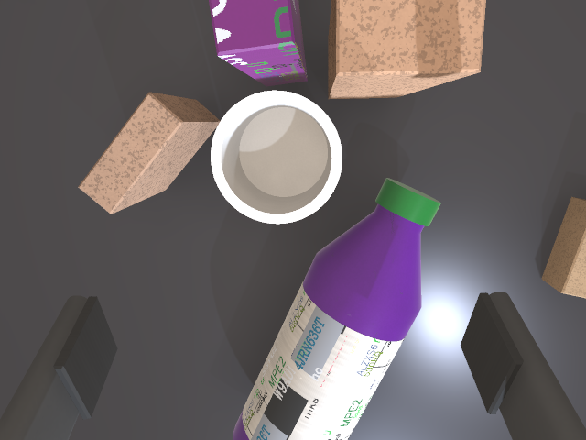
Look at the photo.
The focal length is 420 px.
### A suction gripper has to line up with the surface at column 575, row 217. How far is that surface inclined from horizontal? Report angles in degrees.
90°

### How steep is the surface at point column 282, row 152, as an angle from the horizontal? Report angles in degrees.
0°

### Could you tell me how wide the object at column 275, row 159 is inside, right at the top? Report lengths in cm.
5.2 cm

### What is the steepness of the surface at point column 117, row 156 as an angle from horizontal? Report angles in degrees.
0°

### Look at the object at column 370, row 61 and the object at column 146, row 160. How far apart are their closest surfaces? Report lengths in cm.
6.2 cm

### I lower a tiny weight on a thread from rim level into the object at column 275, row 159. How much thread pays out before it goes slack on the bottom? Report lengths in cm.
4.0 cm

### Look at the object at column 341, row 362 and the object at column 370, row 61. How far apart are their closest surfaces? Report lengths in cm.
4.1 cm

